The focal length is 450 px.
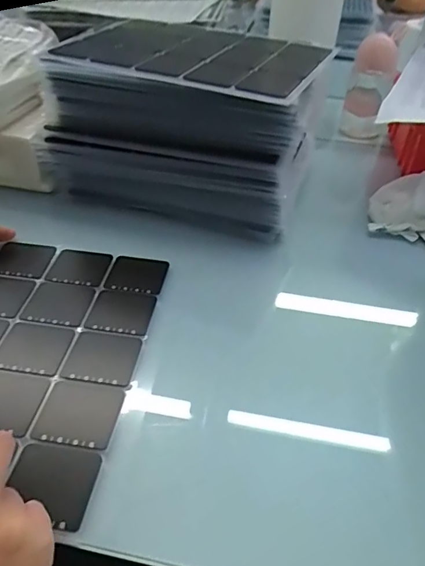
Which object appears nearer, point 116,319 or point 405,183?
point 116,319

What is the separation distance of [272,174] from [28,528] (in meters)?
0.361

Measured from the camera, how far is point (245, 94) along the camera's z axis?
0.400 m

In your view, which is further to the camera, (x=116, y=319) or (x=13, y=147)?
(x=13, y=147)

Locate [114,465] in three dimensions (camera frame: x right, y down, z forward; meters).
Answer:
(-0.067, 0.124, 0.309)

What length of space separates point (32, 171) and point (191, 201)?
0.190 m

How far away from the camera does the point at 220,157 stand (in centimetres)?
46.7

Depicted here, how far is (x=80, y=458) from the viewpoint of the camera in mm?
310

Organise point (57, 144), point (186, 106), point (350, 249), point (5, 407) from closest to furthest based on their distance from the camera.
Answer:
point (5, 407) → point (186, 106) → point (57, 144) → point (350, 249)

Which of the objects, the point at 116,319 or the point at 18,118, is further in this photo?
the point at 18,118

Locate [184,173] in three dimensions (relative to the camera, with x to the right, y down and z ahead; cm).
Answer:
(-2.9, -11.3, 47.0)

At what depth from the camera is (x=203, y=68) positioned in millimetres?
448

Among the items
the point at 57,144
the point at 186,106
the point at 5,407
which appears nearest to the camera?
the point at 5,407

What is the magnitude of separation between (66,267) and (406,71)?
545mm

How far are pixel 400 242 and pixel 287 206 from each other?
0.136 metres

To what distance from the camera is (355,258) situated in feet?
1.798

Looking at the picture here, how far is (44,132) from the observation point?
505 millimetres

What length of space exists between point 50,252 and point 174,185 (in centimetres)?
14.5

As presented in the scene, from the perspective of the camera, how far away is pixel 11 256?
1.526 ft

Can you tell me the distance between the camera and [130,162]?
1.571ft

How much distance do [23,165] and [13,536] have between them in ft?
1.362

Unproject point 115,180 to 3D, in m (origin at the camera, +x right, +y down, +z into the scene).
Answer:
(-0.107, -0.113, 0.501)

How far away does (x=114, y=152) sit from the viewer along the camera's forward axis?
18.71 inches
